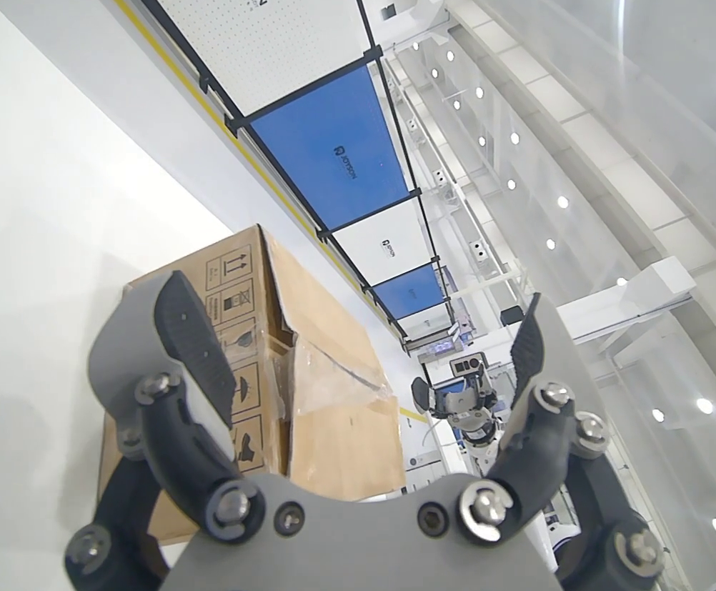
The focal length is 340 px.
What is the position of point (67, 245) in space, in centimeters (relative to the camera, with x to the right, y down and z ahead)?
(-26.9, -4.6, 30.5)

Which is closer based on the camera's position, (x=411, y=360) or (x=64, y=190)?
(x=64, y=190)

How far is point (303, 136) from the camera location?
2550 mm

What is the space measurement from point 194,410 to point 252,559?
36 millimetres

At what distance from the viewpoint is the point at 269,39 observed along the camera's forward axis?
192.7 cm

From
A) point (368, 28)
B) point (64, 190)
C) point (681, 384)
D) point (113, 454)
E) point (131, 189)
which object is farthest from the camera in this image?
point (681, 384)

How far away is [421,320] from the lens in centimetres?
554.3

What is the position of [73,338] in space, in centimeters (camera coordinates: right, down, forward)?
(-24.1, 3.7, 28.4)

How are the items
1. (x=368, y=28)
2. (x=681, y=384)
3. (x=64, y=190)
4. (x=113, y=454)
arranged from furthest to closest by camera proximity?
(x=681, y=384), (x=368, y=28), (x=64, y=190), (x=113, y=454)

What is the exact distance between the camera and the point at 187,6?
1708 mm

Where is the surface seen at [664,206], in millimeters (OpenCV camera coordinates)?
(4226, -1222, 4393)

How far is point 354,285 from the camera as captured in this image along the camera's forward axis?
4.14 m

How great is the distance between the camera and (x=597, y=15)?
4.23 m

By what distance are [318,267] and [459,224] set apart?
176.99 inches

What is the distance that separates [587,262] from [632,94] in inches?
100.69

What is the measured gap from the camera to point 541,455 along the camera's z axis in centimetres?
6.9

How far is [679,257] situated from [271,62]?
528.0 cm

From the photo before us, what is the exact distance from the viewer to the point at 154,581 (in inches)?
2.69

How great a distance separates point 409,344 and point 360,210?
10.089 feet

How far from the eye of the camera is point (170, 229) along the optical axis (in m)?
0.45

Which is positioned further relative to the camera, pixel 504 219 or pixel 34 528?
pixel 504 219

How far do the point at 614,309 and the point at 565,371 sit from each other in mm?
5836

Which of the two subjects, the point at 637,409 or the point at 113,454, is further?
the point at 637,409
